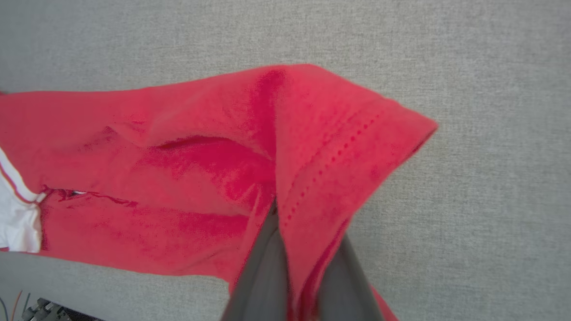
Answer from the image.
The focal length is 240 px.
What distance is there between pixel x=92, y=156 and pixel x=88, y=244? I need it in mm.
~76 mm
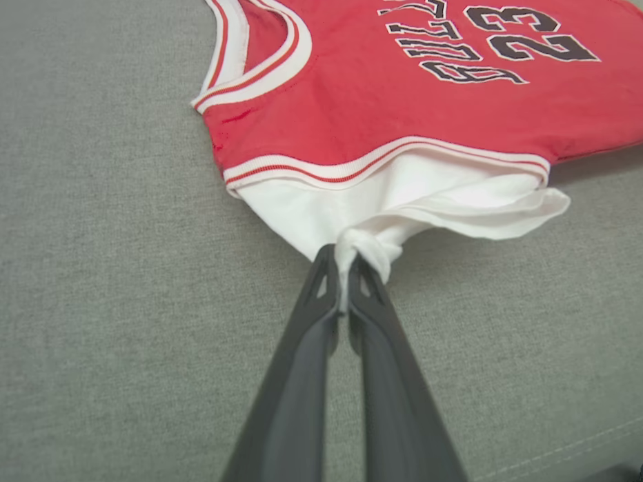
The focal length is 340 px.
What distance is there between pixel x=635, y=152 and pixel x=357, y=93? I need it in mm.
~201 mm
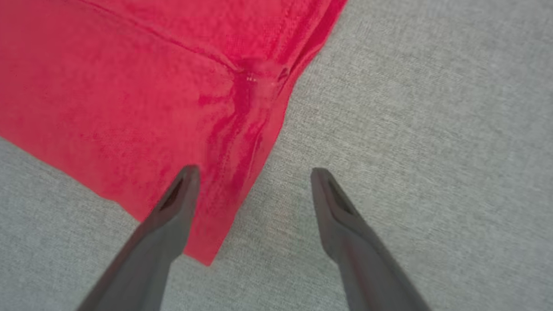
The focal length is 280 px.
What distance is there between pixel x=140, y=129 and pixel x=465, y=153? I need it in mm.
~162 mm
